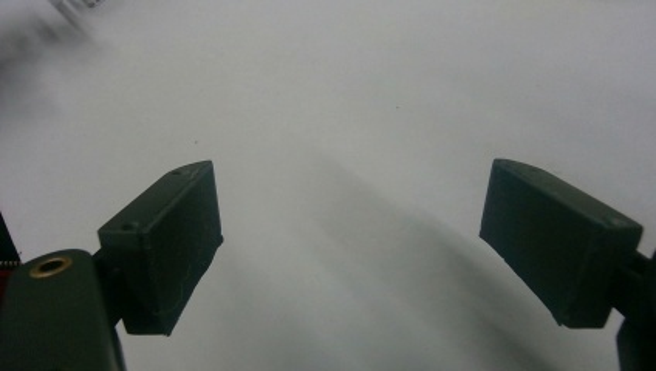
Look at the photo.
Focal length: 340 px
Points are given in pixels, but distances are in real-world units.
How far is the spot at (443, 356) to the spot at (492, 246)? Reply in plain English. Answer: The vector from the spot at (443, 356) to the spot at (492, 246) has a length of 4.1 centimeters.
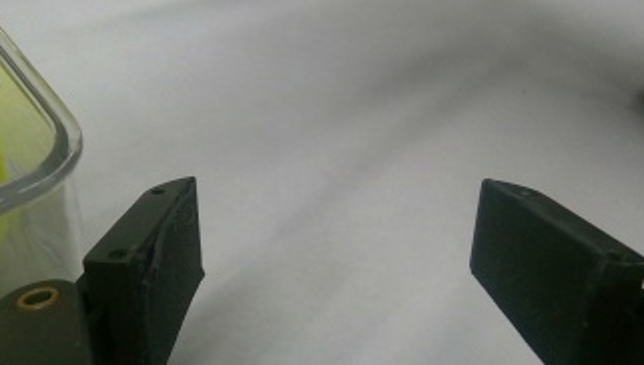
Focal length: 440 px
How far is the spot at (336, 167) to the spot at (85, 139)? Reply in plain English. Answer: The vector from the spot at (336, 167) to the spot at (85, 139) has a length of 9.4 centimeters.
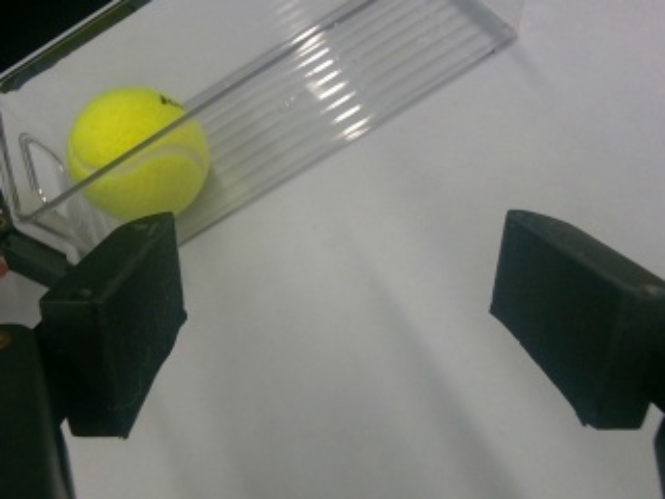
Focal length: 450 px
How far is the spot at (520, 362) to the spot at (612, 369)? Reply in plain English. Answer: The vector from the spot at (520, 362) to the spot at (612, 369) has a length of 11.7 centimeters.
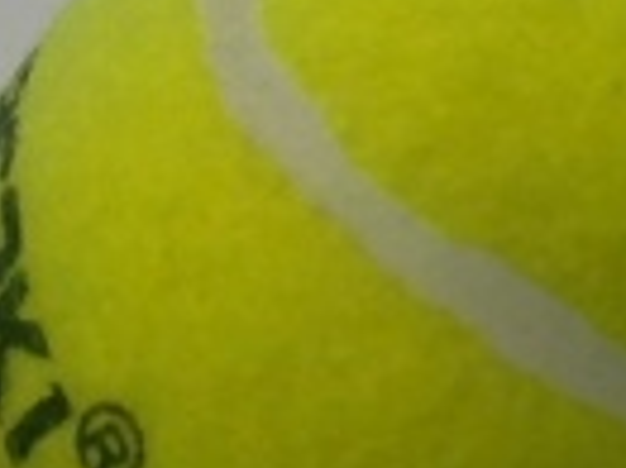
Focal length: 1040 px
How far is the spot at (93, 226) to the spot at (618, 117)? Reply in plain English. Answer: The vector from the spot at (93, 226) to the spot at (618, 117) has a length of 3.0 centimeters.
